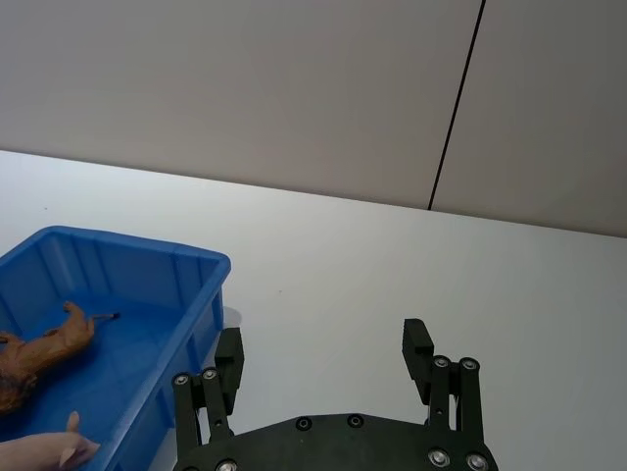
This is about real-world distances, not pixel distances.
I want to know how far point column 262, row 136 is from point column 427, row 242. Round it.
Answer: 27 centimeters
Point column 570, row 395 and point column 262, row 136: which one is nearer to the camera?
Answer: point column 570, row 395
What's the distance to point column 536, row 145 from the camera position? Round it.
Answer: 48 centimeters
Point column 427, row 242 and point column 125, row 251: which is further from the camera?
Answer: point column 427, row 242
